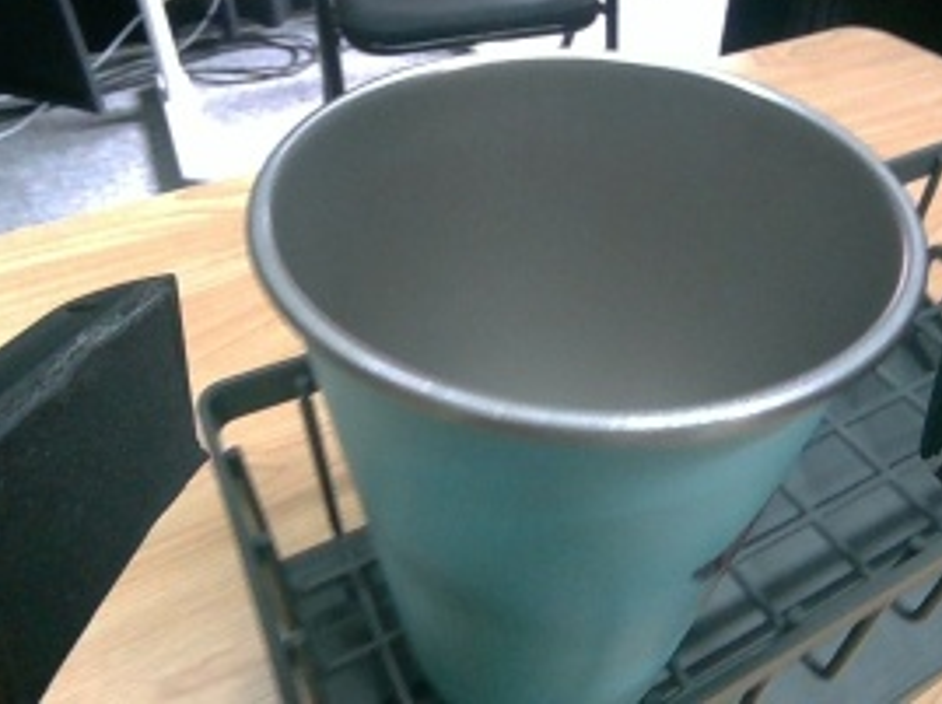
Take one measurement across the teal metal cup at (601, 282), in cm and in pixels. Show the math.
Real span ~ 8.4 cm
Opposite edges: (511, 61), (713, 557)
Apparent span = sqrt((713 - 511)**2 + (557 - 61)**2) = 536 px
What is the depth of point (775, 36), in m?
1.331
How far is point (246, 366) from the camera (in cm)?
29.5
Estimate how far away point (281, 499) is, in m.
0.248
